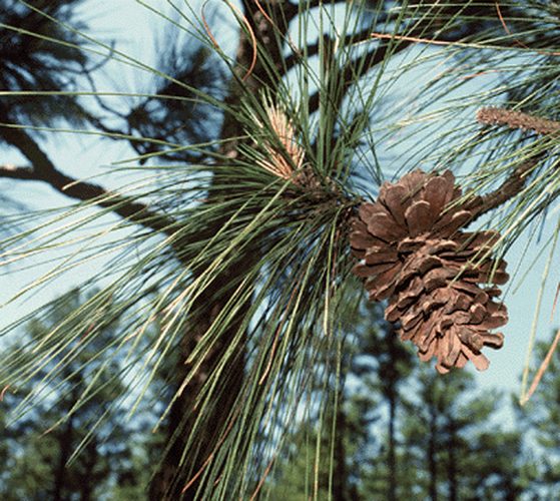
estimated width of the pine cone seen at (432, 269) ... 7.0 centimeters.
the pine cone seen at (432, 269) len ... 10.0 centimeters.
